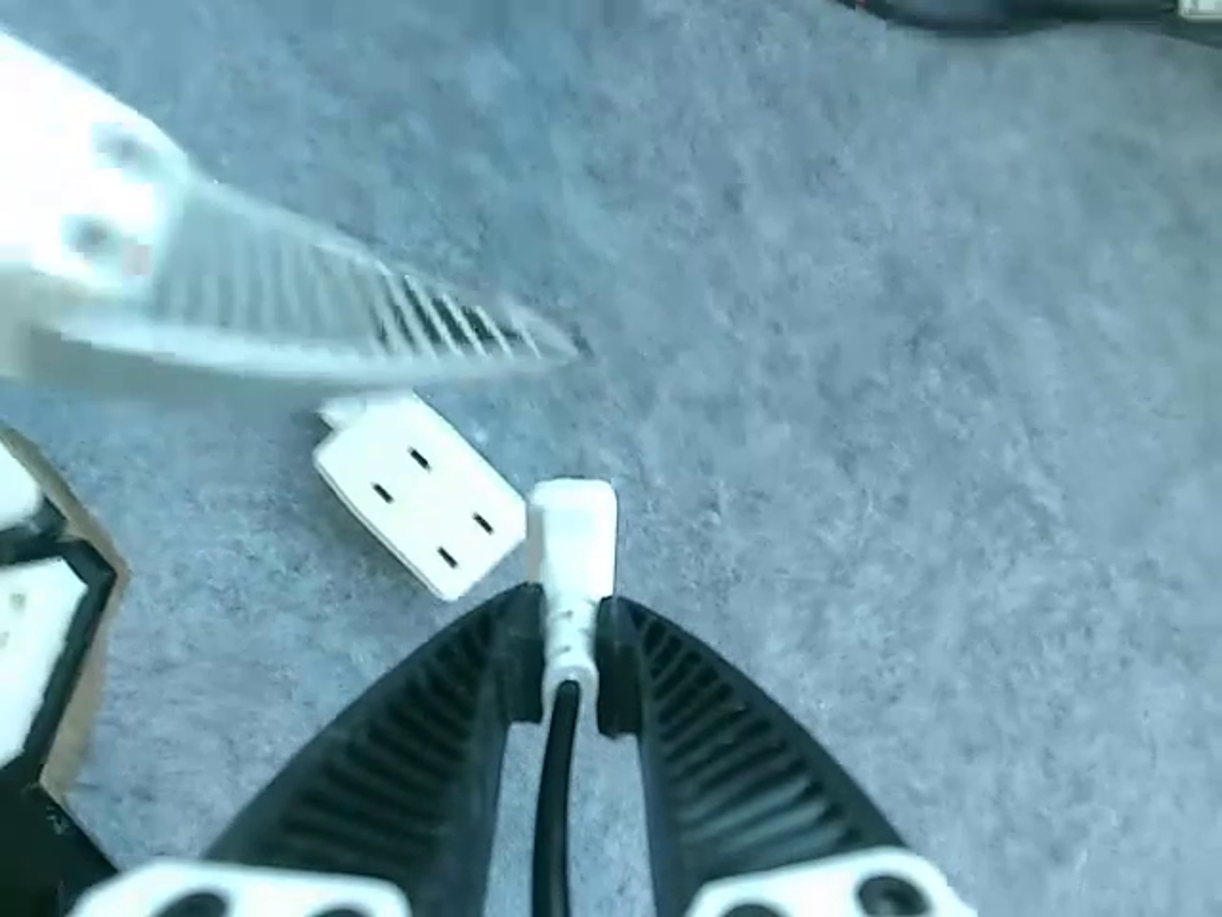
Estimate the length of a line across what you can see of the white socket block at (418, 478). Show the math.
Real span: about 3.2 cm
Edge pixels: (367, 530), (462, 435)
Apparent span = sqrt((462 - 367)^2 + (530 - 435)^2) = 134 px
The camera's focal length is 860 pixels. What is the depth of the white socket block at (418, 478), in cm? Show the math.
Distance = focal length * real span / apparent span = 860 * 3.2 / 134 = 20.5 cm
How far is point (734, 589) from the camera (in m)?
0.230
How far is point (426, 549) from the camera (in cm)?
20.6
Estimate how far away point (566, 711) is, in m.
0.118
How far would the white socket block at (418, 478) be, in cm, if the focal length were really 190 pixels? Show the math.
Distance = focal length * real span / apparent span = 190 * 3.2 / 134 = 4.5 cm
